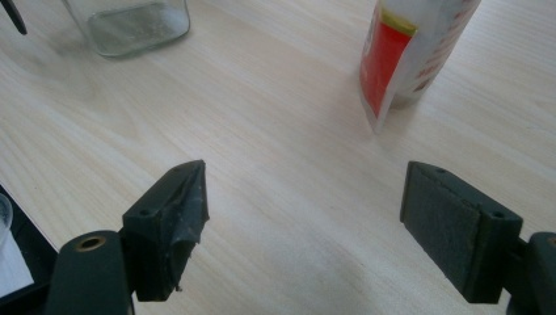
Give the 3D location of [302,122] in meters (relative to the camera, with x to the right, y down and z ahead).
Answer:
(0.015, -0.022, 0.178)

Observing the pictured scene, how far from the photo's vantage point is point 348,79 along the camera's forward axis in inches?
7.93

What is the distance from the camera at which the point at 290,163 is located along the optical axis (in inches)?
6.37

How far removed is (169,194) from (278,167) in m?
0.094

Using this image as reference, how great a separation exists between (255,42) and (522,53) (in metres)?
0.214

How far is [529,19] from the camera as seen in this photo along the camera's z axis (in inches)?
10.03

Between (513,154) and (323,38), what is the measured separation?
151 millimetres

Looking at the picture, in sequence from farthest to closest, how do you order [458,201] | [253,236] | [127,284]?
[253,236]
[458,201]
[127,284]

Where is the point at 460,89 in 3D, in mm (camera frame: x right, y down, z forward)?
(130, -48, 200)

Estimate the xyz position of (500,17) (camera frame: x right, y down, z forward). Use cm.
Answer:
(19.9, -12.5, 25.3)

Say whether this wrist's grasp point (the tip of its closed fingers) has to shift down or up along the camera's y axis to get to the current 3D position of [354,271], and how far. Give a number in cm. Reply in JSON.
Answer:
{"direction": "down", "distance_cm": 4.6}

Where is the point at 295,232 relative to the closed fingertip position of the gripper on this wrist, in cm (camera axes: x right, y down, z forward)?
(0.0, 3.1, 2.8)

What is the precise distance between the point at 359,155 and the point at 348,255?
0.193ft

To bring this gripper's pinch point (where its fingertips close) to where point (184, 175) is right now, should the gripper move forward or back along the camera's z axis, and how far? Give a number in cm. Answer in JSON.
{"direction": "back", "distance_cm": 2.9}

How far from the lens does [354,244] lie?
5.46 inches

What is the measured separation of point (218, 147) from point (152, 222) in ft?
0.349

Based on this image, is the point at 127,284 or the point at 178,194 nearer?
the point at 127,284

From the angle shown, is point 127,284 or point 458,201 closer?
point 127,284

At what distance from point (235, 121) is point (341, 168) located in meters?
0.070

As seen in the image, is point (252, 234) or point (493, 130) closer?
point (252, 234)

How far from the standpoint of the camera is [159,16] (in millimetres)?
233

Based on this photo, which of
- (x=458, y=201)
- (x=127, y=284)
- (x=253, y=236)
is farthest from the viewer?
(x=253, y=236)

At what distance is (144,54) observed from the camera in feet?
0.679

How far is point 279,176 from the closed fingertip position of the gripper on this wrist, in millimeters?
46

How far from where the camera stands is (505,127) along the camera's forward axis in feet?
0.599

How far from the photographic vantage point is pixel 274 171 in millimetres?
159

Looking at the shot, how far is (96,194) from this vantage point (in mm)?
147
